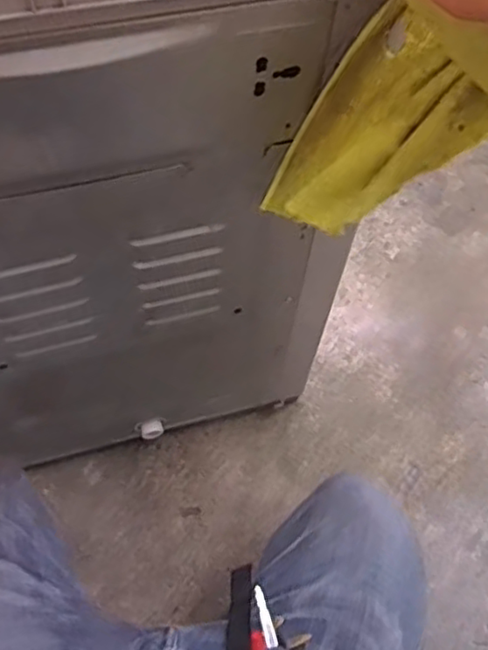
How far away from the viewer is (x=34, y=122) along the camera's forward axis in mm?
466

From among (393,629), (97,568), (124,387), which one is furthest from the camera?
(97,568)

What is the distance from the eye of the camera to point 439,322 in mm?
1219

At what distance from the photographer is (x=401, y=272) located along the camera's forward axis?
1282mm

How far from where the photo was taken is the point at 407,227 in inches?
52.89

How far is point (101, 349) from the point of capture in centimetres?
76.5

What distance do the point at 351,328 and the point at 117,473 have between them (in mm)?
485

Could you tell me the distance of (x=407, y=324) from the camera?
4.003 feet

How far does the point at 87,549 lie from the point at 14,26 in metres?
0.788

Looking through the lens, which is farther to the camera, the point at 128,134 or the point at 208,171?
the point at 208,171

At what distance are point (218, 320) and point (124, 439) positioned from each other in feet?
1.148

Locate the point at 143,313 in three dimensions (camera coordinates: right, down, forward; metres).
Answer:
(-0.108, -0.012, 0.722)

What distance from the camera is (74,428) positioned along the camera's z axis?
0.937 m

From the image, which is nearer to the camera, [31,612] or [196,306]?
[31,612]

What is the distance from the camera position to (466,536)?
3.341ft

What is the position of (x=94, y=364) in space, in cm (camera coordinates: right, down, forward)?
(-17.8, 4.8, 79.3)

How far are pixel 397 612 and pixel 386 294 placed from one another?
2.305ft

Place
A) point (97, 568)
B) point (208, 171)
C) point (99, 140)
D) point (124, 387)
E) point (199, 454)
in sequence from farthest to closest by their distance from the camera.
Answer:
point (199, 454), point (97, 568), point (124, 387), point (208, 171), point (99, 140)

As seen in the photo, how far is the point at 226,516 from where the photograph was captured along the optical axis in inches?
40.56

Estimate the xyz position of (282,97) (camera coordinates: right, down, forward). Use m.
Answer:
(0.029, -0.174, 0.517)

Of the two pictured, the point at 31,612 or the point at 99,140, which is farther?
the point at 31,612

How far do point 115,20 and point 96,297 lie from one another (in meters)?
0.310

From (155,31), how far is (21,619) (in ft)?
1.695
